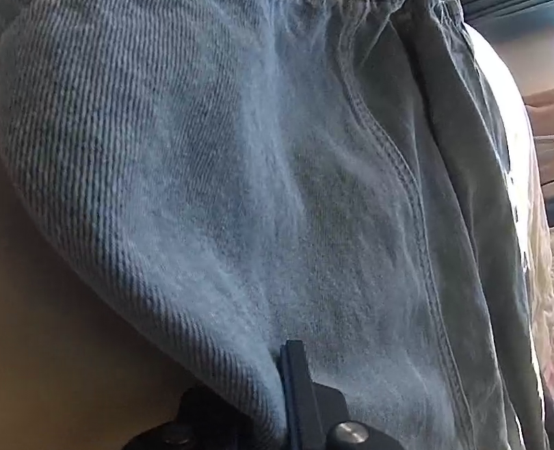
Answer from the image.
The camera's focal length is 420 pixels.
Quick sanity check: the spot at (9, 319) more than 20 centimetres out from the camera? No.
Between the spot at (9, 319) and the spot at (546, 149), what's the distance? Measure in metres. ~1.513 metres.
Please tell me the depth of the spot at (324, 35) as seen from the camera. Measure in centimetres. ~15.6 centimetres.
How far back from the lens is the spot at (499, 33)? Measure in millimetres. ~1339 millimetres.
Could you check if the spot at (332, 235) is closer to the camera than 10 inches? Yes.
